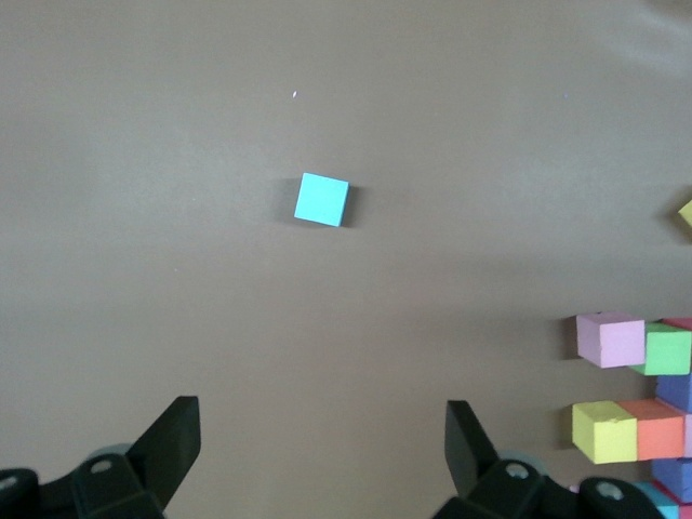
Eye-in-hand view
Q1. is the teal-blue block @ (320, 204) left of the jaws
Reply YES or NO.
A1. YES

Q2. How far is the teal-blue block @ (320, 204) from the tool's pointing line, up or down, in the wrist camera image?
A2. up: 4.1 inches

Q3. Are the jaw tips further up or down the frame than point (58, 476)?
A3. up

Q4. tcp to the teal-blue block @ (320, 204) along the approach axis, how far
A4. 15.4 inches

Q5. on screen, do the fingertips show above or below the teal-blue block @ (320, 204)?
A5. below

